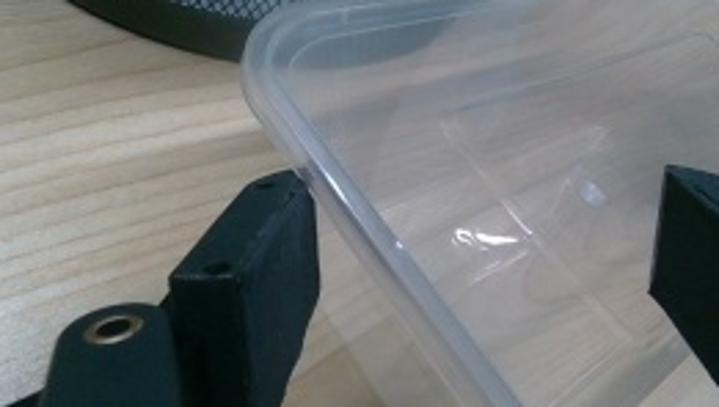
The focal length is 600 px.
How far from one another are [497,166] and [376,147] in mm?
52

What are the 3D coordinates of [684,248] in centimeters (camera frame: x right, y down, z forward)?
(5.1, 0.7, 8.8)

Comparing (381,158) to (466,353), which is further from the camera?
(381,158)

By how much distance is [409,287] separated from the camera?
3.79 inches

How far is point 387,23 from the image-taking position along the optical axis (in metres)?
0.168

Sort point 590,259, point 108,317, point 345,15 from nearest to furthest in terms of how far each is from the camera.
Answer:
point 108,317 → point 345,15 → point 590,259

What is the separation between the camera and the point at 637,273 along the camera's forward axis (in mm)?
226

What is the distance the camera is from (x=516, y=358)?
195 mm

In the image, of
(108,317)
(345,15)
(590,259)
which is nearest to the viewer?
(108,317)

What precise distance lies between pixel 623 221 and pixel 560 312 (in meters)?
0.056

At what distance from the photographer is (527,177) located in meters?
0.235

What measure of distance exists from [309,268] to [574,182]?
0.171 m

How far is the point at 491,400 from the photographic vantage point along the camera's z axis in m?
0.089

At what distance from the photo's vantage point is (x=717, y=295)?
7.9 cm

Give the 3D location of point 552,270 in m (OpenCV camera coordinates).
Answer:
(0.071, 0.025, 0.215)

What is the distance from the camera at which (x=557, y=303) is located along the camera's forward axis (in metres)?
0.208

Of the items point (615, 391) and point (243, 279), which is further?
point (615, 391)

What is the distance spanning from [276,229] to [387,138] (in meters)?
0.135

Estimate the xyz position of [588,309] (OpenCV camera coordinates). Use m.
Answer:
(0.083, 0.038, 0.210)

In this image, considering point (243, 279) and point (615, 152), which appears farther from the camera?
point (615, 152)

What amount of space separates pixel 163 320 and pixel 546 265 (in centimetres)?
17.1

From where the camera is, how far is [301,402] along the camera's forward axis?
172mm

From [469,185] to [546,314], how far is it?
0.055m
